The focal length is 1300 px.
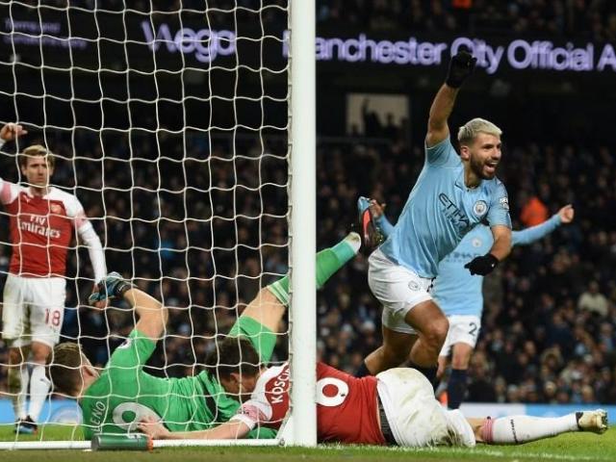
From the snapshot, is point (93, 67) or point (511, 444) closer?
point (511, 444)

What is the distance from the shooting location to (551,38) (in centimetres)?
2186

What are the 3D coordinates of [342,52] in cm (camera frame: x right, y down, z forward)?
(55, -286, 2075)

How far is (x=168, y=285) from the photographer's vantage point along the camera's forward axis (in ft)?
59.7

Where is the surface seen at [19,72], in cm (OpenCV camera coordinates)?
(-506, -278, 2274)

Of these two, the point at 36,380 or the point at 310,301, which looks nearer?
the point at 310,301

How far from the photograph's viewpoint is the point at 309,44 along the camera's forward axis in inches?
291

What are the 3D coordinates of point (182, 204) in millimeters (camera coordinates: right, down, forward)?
(-1951, -411, 20119)

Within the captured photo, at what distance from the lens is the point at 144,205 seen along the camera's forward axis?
20.0 metres

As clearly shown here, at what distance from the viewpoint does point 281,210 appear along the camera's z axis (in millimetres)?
20671

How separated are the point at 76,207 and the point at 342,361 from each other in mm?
9040

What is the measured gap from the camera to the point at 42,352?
9.96 m

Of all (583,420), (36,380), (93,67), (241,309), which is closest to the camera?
(583,420)

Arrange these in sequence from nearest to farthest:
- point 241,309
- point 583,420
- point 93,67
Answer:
point 583,420 → point 241,309 → point 93,67

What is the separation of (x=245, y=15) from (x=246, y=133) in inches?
99.1

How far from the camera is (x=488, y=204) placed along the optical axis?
8590 millimetres

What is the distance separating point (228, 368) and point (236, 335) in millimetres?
374

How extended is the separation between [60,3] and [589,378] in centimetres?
992

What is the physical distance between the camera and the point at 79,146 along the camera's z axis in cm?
2090

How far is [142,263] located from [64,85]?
5.97 m

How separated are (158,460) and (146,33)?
1359cm

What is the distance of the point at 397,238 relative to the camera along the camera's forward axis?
8541mm

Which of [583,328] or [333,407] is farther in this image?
[583,328]
